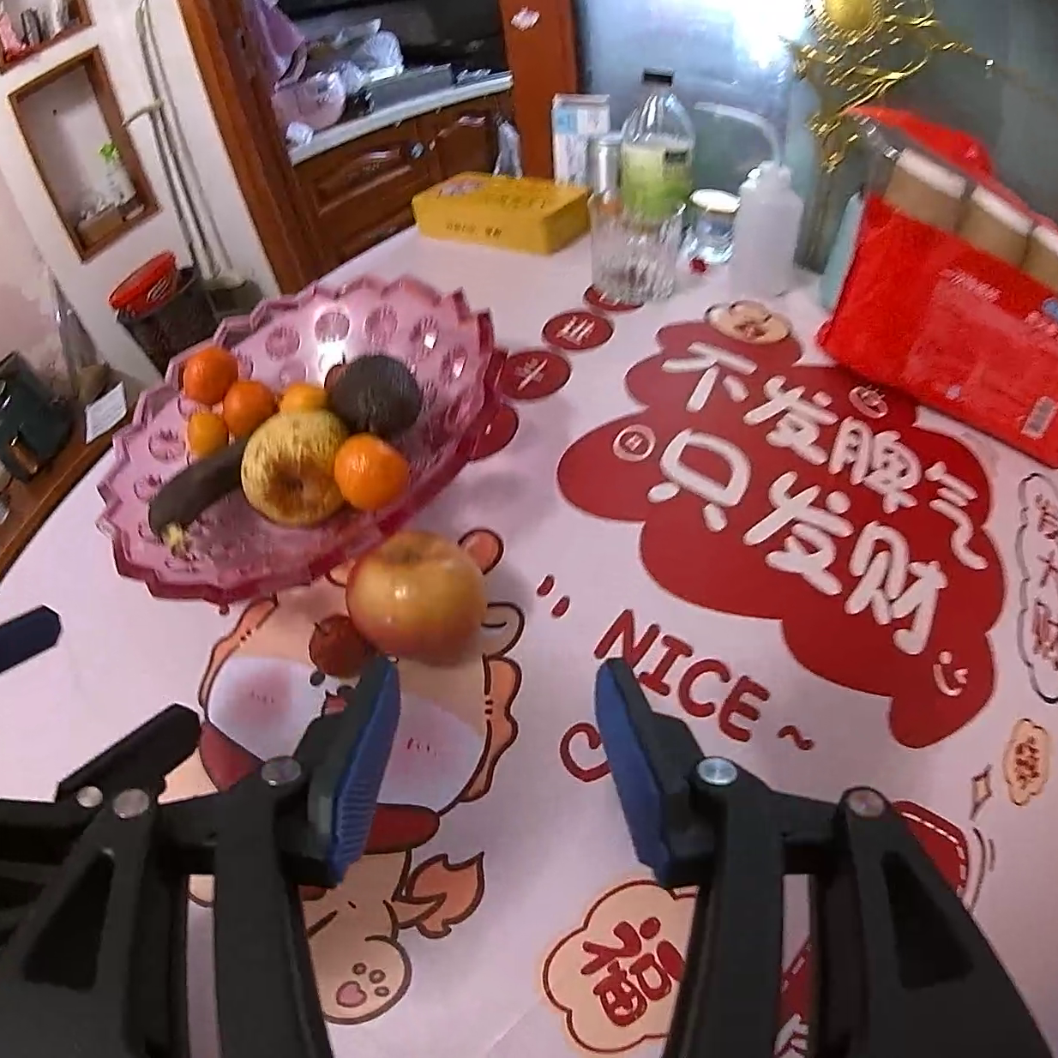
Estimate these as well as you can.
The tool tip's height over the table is 123 mm.
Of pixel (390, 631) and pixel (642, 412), pixel (642, 412) is lower.
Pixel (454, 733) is 0 mm above the table.
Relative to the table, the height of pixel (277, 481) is 53 mm.
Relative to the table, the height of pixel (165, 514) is 59 mm.
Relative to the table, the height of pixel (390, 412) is 58 mm.
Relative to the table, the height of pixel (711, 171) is 78 mm.
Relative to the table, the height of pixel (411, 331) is 44 mm.
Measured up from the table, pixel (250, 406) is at 45 mm.
